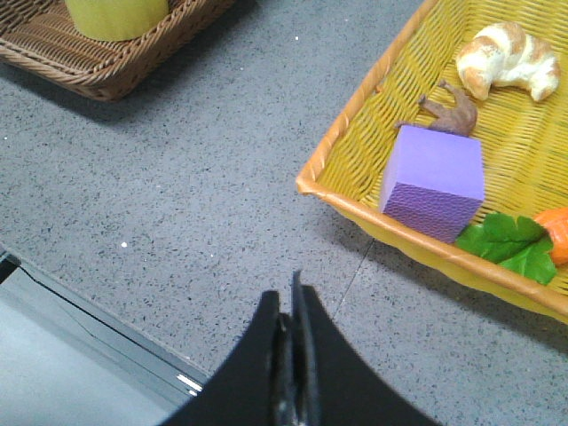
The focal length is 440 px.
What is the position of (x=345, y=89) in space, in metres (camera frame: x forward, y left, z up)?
(0.471, -0.069, 0.122)

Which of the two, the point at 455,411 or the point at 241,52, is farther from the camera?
the point at 241,52

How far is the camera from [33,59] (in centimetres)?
39.2

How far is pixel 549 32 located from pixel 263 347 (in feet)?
1.786

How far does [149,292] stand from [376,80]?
261 millimetres

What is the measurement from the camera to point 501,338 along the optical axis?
31.6 cm

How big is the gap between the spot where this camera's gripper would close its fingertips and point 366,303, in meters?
0.228

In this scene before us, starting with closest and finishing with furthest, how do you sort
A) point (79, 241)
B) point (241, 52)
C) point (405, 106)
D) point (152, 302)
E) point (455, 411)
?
point (455, 411) < point (152, 302) < point (79, 241) < point (405, 106) < point (241, 52)

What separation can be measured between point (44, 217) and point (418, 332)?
0.315 metres

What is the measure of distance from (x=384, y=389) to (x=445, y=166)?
0.266m

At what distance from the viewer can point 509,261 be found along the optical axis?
321 millimetres

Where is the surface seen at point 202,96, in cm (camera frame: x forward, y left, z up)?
(46.2, 8.3, 11.2)

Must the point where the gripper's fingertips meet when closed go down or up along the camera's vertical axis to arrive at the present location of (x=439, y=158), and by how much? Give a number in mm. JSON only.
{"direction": "up", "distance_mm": 64}

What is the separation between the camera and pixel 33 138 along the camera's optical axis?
0.426 m

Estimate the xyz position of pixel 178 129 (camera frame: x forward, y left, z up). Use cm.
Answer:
(43.5, 10.2, 7.3)

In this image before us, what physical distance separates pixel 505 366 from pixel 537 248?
0.086 meters

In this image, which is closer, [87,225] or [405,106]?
[87,225]

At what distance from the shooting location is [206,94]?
1.521ft

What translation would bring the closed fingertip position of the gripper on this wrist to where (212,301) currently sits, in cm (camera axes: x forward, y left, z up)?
(21.4, 5.5, -4.3)

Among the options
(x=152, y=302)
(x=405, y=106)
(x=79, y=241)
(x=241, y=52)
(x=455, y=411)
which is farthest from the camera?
(x=241, y=52)

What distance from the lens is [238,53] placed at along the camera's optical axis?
504mm

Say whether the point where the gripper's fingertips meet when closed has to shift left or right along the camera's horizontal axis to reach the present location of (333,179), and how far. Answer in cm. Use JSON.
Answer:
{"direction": "right", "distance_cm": 3.6}

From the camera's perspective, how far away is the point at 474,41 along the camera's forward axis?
43.4 cm

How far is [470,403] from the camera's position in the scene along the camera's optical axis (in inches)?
11.47

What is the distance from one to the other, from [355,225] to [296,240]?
0.052 meters

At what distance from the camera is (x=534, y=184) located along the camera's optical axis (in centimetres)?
38.8

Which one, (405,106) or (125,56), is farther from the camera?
(405,106)
